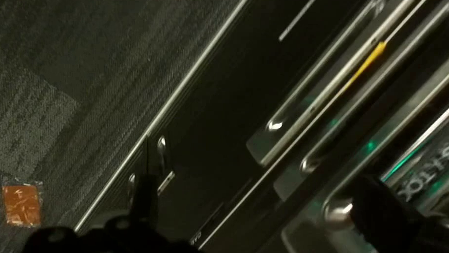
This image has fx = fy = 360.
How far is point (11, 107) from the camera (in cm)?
97.6
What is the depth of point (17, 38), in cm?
91.2
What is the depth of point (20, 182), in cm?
106.4
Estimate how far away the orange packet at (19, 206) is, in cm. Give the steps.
Real size ≈ 10.6 cm
Endpoints: (4, 207), (40, 205)
Size in the image = √((40 - 4)² + (207 - 205)²) = 36 px
Distance = focal length · real size / size in the image = 360 · 10.6 / 36 = 106.0 cm
